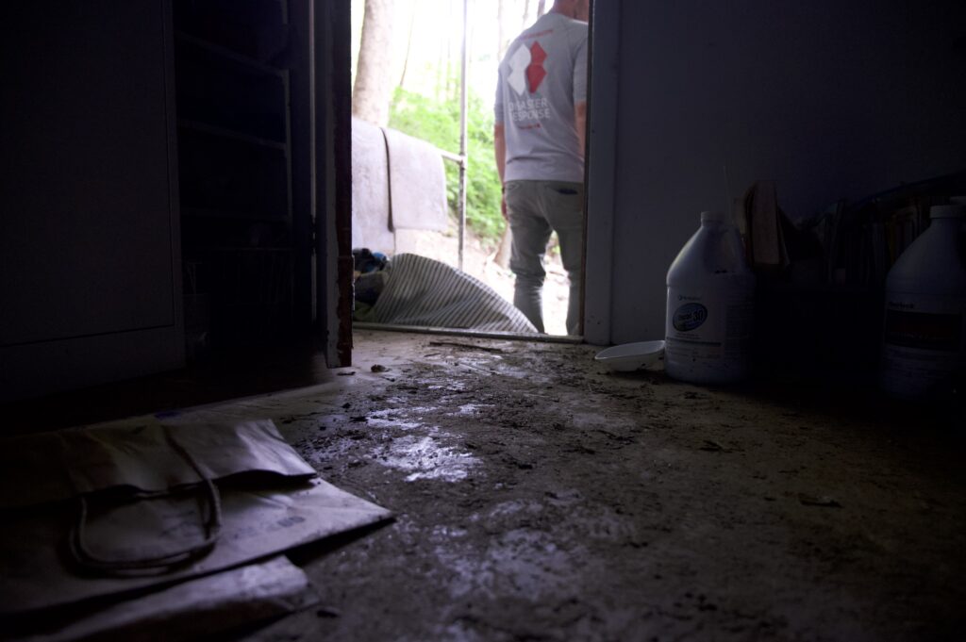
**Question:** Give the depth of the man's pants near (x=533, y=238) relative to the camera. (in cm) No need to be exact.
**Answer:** 322 centimetres

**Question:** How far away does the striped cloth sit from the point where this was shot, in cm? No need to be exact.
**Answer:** 294 centimetres

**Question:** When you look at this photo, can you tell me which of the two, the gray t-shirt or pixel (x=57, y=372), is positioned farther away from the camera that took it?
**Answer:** the gray t-shirt

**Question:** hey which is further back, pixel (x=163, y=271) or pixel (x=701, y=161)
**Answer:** pixel (x=701, y=161)

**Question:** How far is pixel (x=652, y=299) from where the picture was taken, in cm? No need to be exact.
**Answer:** 246 centimetres

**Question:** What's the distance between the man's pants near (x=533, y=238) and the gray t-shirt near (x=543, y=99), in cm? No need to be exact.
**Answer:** 60 centimetres

